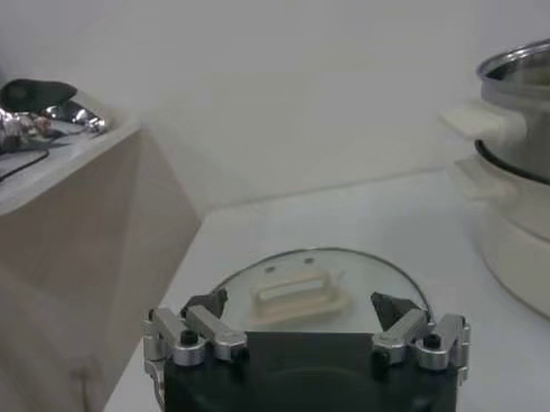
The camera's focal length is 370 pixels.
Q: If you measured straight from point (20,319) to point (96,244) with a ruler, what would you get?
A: Straight line: 0.366 m.
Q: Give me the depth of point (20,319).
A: I'd estimate 0.971 m.
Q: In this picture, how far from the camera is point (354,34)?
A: Around 0.589 m.
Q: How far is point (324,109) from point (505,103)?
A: I'd say 0.375 m.
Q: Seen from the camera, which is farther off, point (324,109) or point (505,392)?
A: Point (324,109) is farther.
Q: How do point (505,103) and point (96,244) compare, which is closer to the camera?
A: Pretty sure it's point (505,103).
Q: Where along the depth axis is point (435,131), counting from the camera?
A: Around 0.640 m.
